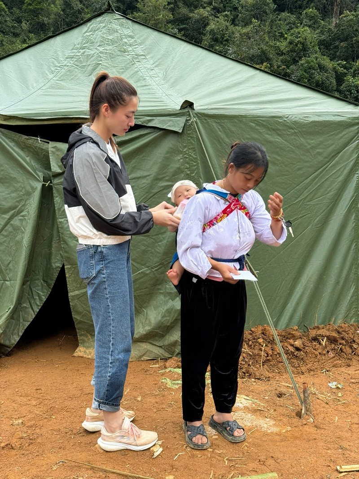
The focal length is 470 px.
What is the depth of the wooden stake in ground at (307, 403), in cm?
279.7
